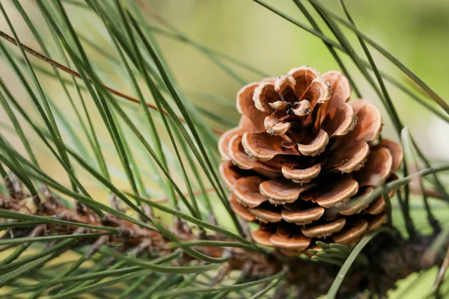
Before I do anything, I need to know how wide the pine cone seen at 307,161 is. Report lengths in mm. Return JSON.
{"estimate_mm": 55}
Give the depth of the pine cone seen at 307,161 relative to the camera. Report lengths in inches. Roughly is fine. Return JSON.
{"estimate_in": 9}
